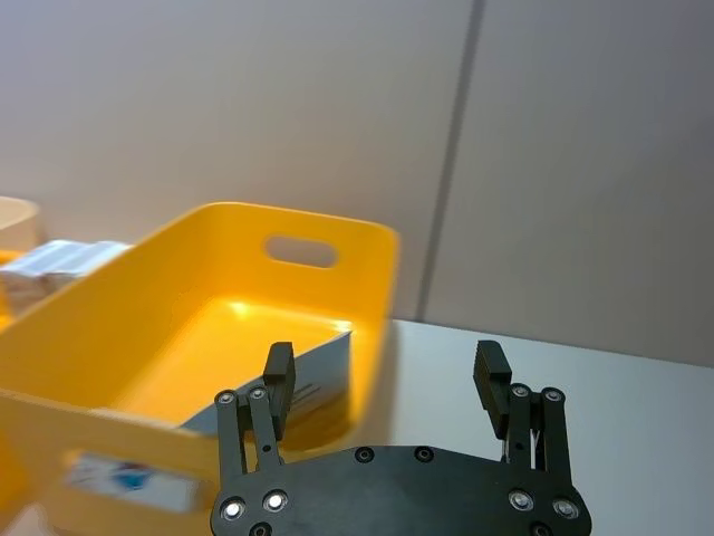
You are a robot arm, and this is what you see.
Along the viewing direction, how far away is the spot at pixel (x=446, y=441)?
0.360 meters.
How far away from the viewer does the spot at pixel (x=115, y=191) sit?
0.494 meters.
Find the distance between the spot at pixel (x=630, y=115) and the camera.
0.390 meters.
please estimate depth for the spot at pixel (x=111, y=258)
0.346 meters.
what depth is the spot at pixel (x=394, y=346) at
0.466 meters.
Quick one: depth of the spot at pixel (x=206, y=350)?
0.425 meters.
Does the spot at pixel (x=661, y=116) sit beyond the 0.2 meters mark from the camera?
Yes.
